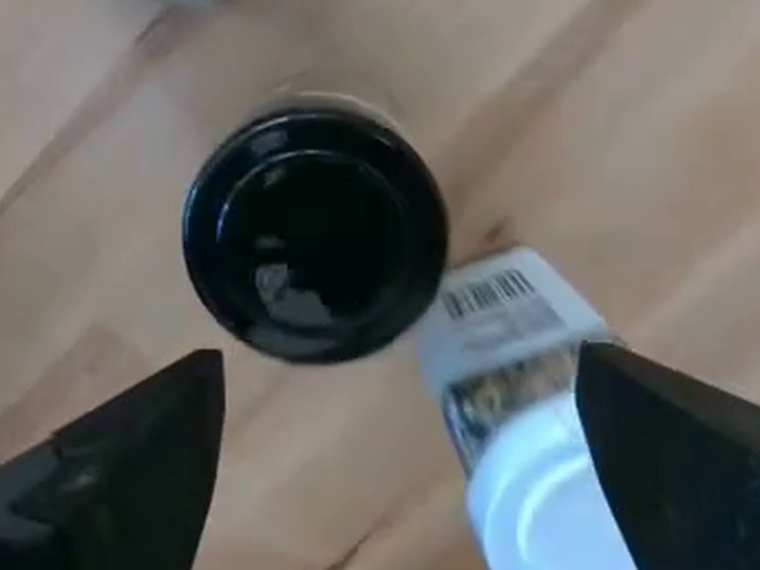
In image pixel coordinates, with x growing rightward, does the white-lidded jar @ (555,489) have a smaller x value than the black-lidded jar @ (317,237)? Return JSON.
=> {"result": "no"}
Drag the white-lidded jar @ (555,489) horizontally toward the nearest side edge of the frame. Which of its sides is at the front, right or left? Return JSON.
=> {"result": "right"}
